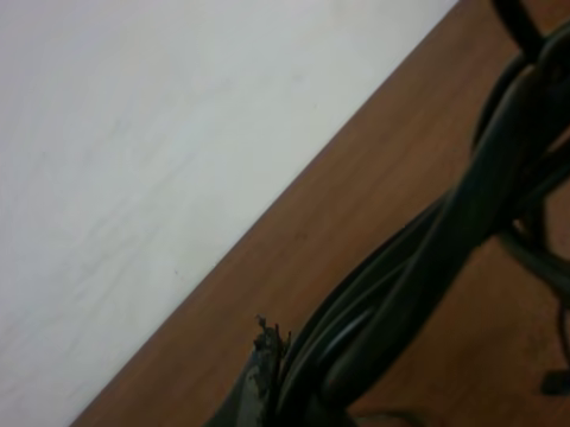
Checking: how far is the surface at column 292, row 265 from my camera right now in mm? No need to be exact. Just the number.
421
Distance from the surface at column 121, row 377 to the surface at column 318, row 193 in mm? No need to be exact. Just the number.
327
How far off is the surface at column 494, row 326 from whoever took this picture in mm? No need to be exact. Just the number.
280
